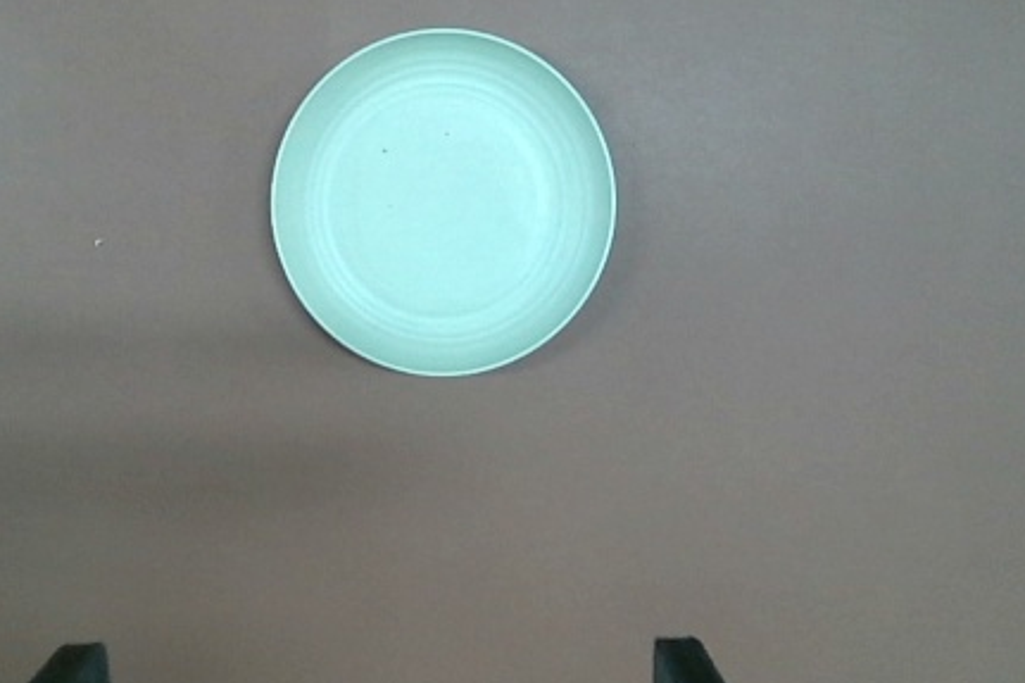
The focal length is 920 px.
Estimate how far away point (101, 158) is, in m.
0.621
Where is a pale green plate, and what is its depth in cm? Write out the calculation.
Pixel: (445, 193)
Edge pixels: (443, 29), (443, 374)
Size in the image = 374 - 29 = 345 px
True size ≈ 22.7 cm
Distance from the camera = focal length × true size / size in the image = 920 × 22.7 / 345 = 60.5 cm
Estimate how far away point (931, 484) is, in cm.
64.7
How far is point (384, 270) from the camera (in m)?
0.625
